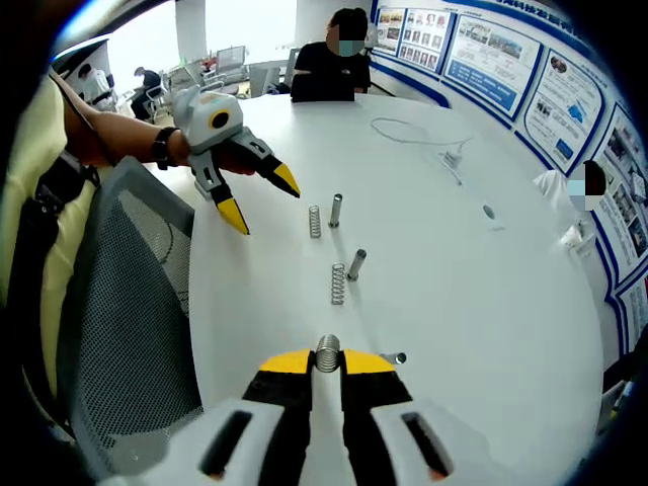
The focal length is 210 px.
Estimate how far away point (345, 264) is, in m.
0.286
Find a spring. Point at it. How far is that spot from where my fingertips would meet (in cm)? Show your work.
Where the fingertips would meet: at (334, 347), depth ≈ 12.5 cm
Spring: at (338, 273), depth ≈ 27.7 cm
Forward = object depth − fingertip depth = 27.7 − 12.5 = 15.2 cm
Right of the fingertips ≈ 1.0 cm
Down from the fingertips ≈ -3.1 cm
Straight-line distance = √(forward² + right² + down²) = √(15.2² + 1.0² + (-3.1)²) = 15.5 cm
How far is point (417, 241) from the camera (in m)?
0.318
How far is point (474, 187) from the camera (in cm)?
42.7
